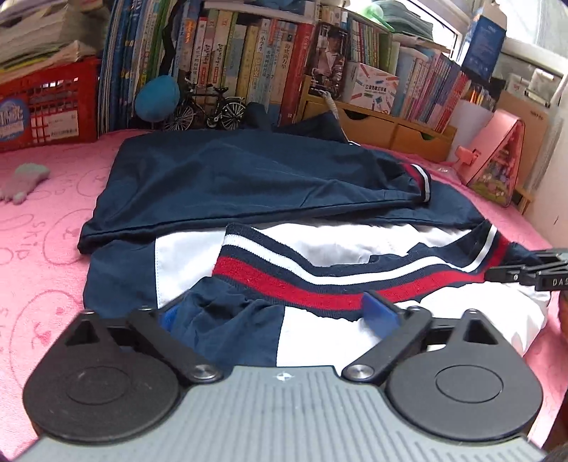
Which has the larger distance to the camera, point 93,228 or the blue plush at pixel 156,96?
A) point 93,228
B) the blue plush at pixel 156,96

B)

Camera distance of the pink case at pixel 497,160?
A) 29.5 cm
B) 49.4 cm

B)

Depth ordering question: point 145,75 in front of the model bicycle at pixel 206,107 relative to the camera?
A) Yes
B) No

A)

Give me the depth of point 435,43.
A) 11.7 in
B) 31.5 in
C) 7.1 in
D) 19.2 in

D)

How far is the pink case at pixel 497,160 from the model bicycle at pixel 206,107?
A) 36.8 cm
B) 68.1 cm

B)

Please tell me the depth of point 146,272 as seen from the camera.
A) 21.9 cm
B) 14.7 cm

B)

